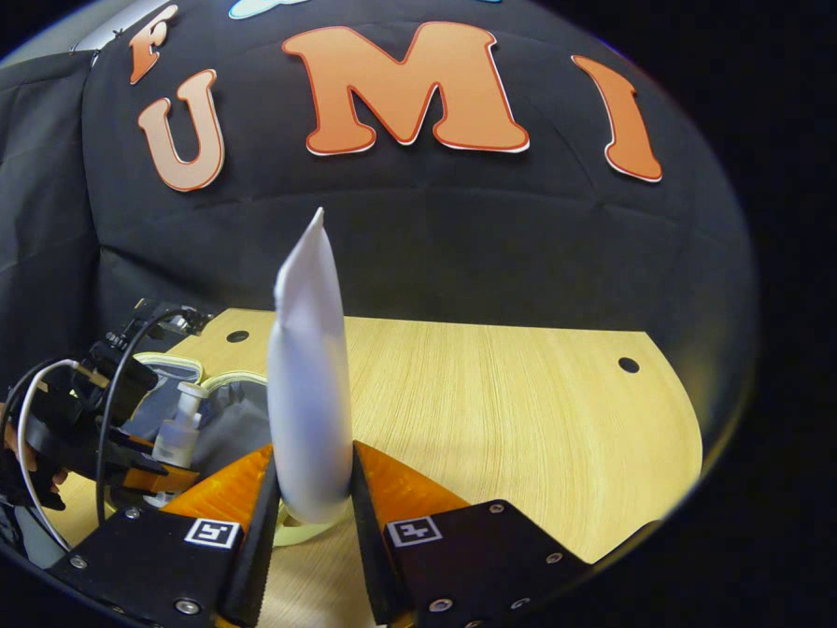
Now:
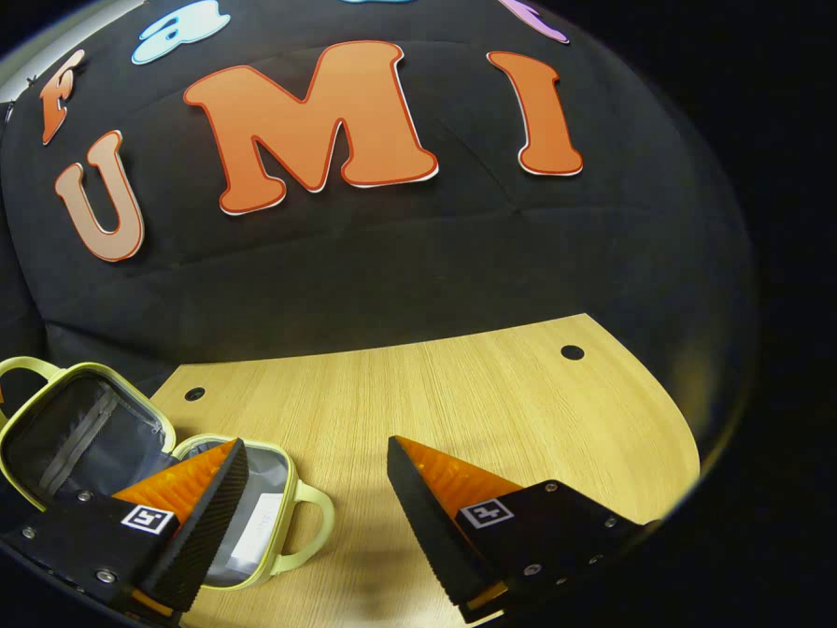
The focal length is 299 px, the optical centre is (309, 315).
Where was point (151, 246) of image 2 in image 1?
[228, 177]
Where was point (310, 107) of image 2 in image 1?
[407, 69]
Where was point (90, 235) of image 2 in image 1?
[165, 165]
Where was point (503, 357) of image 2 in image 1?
[562, 355]
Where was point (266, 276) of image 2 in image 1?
[341, 223]
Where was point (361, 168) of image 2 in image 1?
[453, 130]
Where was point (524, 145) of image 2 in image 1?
[610, 141]
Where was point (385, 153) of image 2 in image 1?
[478, 120]
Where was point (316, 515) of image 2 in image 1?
hidden
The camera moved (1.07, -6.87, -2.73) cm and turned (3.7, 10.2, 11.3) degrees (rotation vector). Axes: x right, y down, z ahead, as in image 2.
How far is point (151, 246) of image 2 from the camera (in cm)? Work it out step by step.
Same point in image 1: (228, 177)
Lens distortion: too large to triangulate
Depth by eye ~ 52.7 cm
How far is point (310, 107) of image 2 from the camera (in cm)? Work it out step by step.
Same point in image 1: (407, 69)
Lens distortion: too large to triangulate
Depth by eye ~ 34.8 cm
